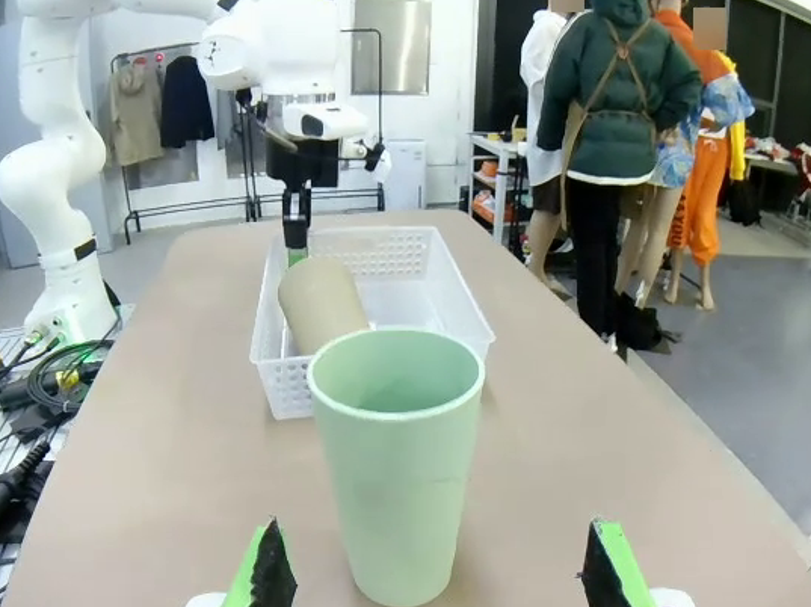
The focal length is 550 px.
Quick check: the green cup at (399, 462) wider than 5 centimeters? Yes.
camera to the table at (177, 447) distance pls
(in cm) 44.6 centimeters.
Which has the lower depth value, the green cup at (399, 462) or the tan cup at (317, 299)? The green cup.
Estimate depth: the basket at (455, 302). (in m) 0.587 meters.
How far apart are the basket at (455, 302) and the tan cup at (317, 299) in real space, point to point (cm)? 15.5 centimeters.
